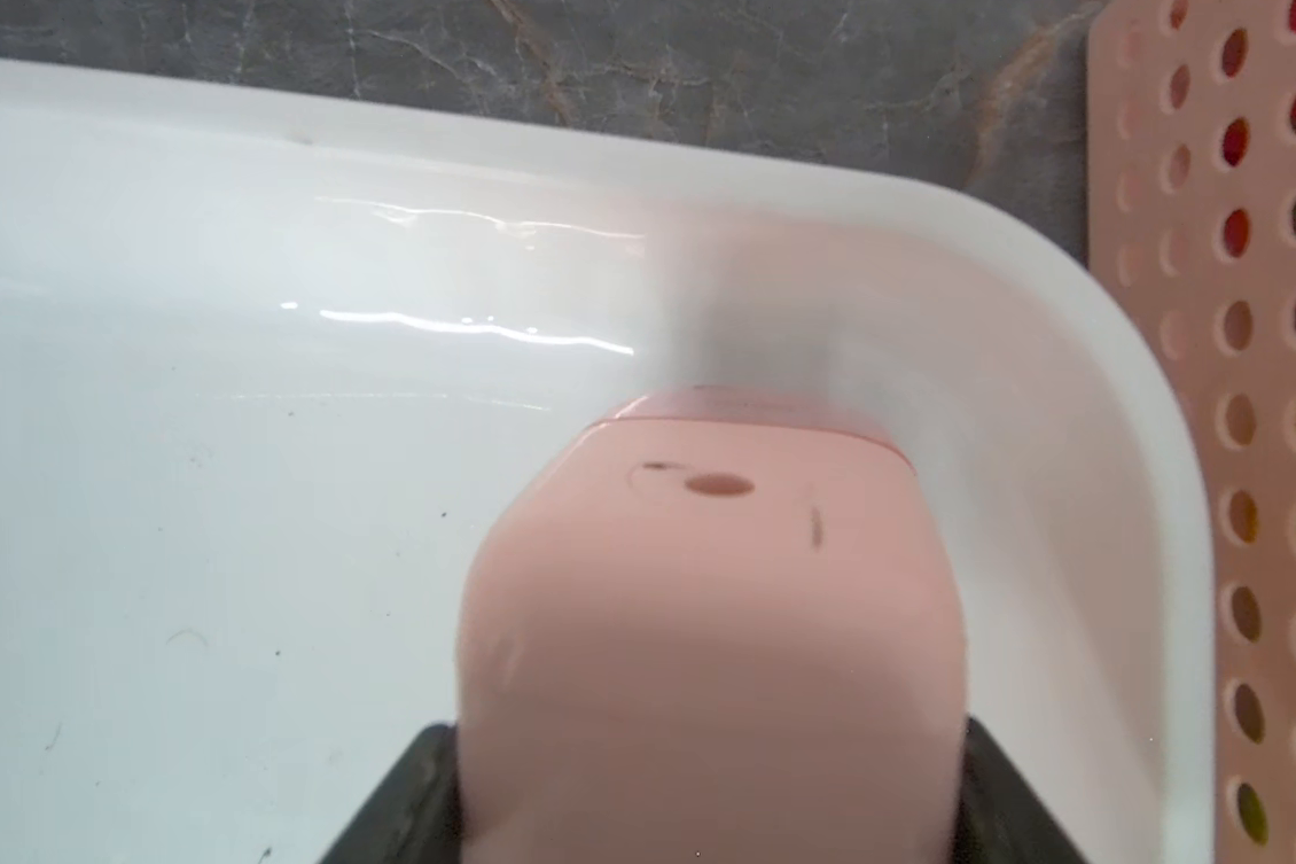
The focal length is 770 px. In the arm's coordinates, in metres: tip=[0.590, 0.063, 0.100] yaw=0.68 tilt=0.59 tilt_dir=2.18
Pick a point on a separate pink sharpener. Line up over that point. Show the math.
Separate pink sharpener: pixel (713, 608)
Where the gripper would land: (699, 760)
Offset right in the picture ≈ 0.000 m
Offset up in the picture ≈ 0.022 m
Picture right, in the arm's axes = (cos(yaw), sin(yaw)) = (cos(0.68), sin(0.68)) = (0.778, 0.629)
Picture up, in the arm's axes = (-sin(yaw), cos(yaw)) = (-0.629, 0.778)
Move = offset right * picture right + offset up * picture up = 0.000 * (0.778, 0.629) + 0.022 * (-0.629, 0.778) = (-0.014, 0.017) m
New position = tip + move = (0.590, 0.063) + (-0.014, 0.017) = (0.576, 0.080) m
Length of the move = sqrt((-0.014)^2 + 0.017^2) = 0.022 m
Already lined up (within 0.02 m)? 0.022 >= 0.02, so no
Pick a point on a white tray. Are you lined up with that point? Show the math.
White tray: pixel (102, 379)
Where the gripper would land: (699, 760)
Offset right in the picture ≈ -0.129 m
Offset up in the picture ≈ 0.046 m
Picture right, in the arm's axes = (cos(yaw), sin(yaw)) = (cos(0.68), sin(0.68)) = (0.778, 0.629)
Picture up, in the arm's axes = (-sin(yaw), cos(yaw)) = (-0.629, 0.778)
Move = offset right * picture right + offset up * picture up = -0.129 * (0.778, 0.629) + 0.046 * (-0.629, 0.778) = (-0.129, -0.045) m
New position = tip + move = (0.590, 0.063) + (-0.129, -0.045) = (0.461, 0.018) m
Length of the move = sqrt((-0.129)^2 + (-0.045)^2) = 0.137 m
Lined up (within 0.02 m)? 0.137 >= 0.02, so no
